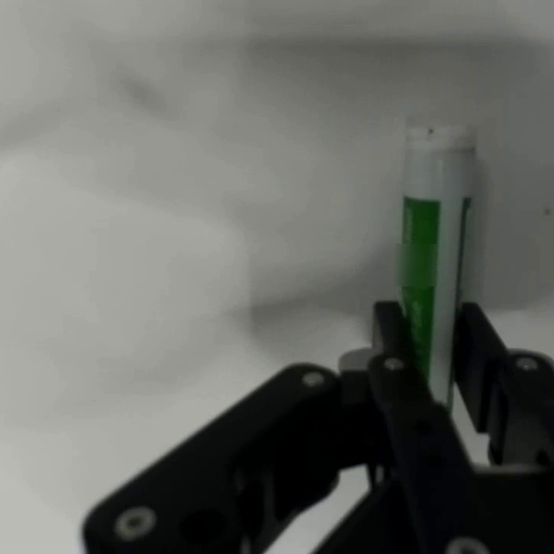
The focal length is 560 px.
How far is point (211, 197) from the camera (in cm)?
17.1
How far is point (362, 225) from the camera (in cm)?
17.3
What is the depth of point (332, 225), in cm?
17.3
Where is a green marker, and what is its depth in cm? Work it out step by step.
Pixel: (439, 152)
Edge pixels: (401, 261), (462, 266)
Size in pixels = sqrt((462 - 401)^2 + (266 - 261)^2) = 61 px
True size: about 1.7 cm
Distance from the camera = focal length * true size / size in pixels = 560 * 1.7 / 61 = 15.6 cm
